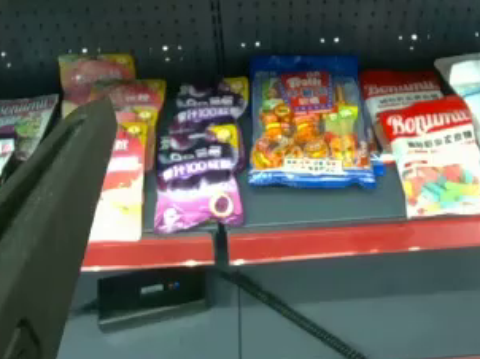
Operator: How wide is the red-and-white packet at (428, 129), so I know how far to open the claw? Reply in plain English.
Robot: Probably around 0.107 metres.
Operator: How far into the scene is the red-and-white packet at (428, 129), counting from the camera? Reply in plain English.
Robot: Estimated at 0.680 metres.
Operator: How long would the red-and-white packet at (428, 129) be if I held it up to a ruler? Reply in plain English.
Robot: My estimate is 0.157 metres.
